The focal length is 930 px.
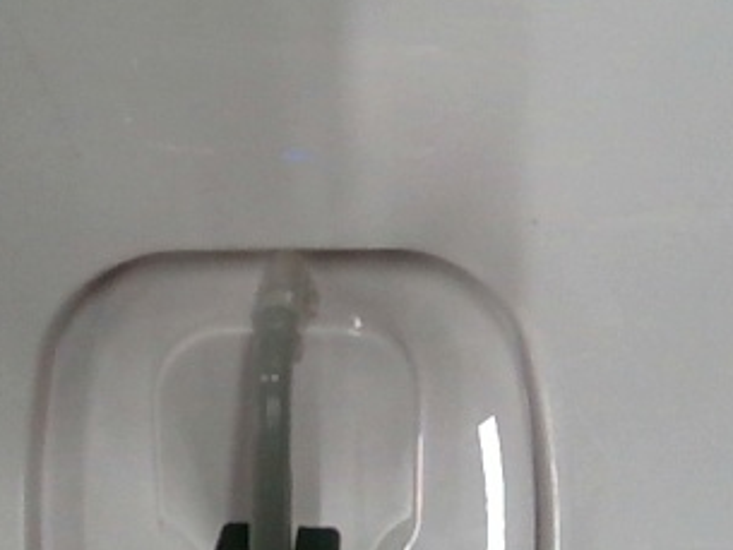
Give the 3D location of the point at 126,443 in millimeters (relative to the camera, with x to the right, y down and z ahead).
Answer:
(-45, 31, 173)

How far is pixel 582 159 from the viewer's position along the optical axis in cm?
16.7

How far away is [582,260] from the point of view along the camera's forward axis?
0.559 feet

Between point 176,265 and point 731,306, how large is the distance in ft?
0.33

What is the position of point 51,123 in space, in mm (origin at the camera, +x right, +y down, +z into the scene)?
(-56, -27, 163)

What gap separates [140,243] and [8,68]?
3.8 cm

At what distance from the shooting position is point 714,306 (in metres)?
0.17

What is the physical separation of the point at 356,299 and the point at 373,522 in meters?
0.04

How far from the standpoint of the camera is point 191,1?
0.520 feet

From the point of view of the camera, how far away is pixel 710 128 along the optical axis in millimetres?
166

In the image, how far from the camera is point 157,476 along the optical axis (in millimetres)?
174

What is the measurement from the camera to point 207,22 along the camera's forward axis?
0.16 metres

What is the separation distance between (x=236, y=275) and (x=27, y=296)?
3.9cm

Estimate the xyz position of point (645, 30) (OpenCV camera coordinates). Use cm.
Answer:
(4.8, -4.3, 16.2)

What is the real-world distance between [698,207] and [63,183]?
0.374ft

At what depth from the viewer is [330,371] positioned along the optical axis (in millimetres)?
171

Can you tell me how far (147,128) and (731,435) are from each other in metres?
0.12

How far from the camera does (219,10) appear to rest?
0.16 meters
